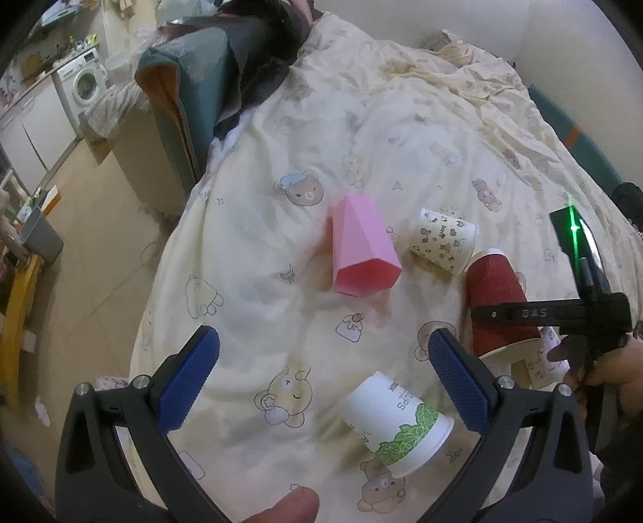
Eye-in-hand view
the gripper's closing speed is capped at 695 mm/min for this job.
Question: Distance of the point at (189,89) from the lens?
Answer: I'd say 9.0 in.

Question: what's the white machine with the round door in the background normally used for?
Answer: it's a washing machine, so it's used for washing clothes.

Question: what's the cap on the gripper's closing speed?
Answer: the closing speed is capped at 695 mm/min.

Question: the depth at the white patterned cup at (444,246)?
Answer: Its depth is about 9.7 in.

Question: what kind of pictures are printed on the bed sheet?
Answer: the sheet has little cartoon animals printed on it.

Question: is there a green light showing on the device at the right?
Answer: yes, there's a bright green light on it.

Question: How far is pixel (256,169) from where the picture was taken?
Answer: Approximately 10.7 in.

